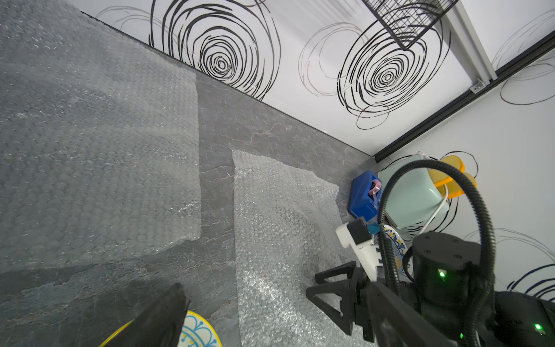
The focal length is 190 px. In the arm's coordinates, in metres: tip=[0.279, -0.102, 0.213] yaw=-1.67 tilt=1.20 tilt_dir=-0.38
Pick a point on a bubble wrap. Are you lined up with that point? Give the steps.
Bubble wrap: at (101, 184)
Where the gripper would land if lowered vertically: (177, 311)
Error right in the picture: about -0.127 m
Error up in the picture: about 0.121 m
Picture right, in the arm's axes = (cos(yaw), sin(yaw)) = (cos(-1.67), sin(-1.67)) = (-0.099, -0.995)
Picture up, in the arm's axes = (-sin(yaw), cos(yaw)) = (0.995, -0.099)
Move = error right * picture right + error up * picture up = -0.127 * (-0.099, -0.995) + 0.121 * (0.995, -0.099) = (0.133, 0.114) m
New position = tip + move = (0.279, -0.102) + (0.133, 0.114) = (0.412, 0.012) m
Length of the move = sqrt(0.133^2 + 0.114^2) = 0.175 m
Lined up (within 0.02 m)? 0.175 >= 0.02, so no
